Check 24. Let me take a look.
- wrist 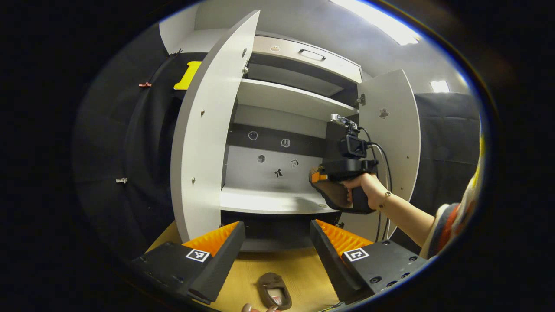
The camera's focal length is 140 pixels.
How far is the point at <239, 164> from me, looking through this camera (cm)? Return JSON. {"result_cm": 67.9}
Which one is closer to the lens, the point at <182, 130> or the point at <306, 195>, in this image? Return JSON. {"result": "point at <182, 130>"}
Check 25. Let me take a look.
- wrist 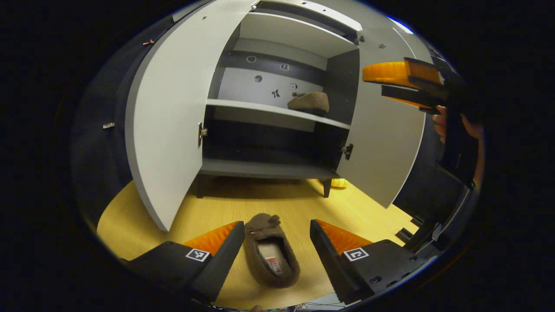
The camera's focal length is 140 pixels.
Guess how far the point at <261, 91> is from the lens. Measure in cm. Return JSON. {"result_cm": 57.5}
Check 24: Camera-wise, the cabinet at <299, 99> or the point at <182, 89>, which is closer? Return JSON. {"result": "cabinet at <299, 99>"}
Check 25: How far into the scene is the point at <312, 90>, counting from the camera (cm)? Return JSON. {"result_cm": 62.2}
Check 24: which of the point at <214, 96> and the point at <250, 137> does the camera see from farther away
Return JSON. {"result": "point at <250, 137>"}
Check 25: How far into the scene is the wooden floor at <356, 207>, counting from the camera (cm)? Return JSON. {"result_cm": 47.6}
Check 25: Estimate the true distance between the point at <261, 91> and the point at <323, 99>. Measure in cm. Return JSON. {"result_cm": 33.6}
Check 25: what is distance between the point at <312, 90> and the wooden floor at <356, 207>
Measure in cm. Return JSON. {"result_cm": 66.5}
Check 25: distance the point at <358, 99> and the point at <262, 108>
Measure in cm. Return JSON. {"result_cm": 34.6}
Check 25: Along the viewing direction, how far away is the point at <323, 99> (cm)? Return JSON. {"result_cm": 36.7}
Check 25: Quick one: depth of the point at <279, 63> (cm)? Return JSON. {"result_cm": 53.3}
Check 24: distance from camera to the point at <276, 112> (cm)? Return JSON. {"result_cm": 70.7}
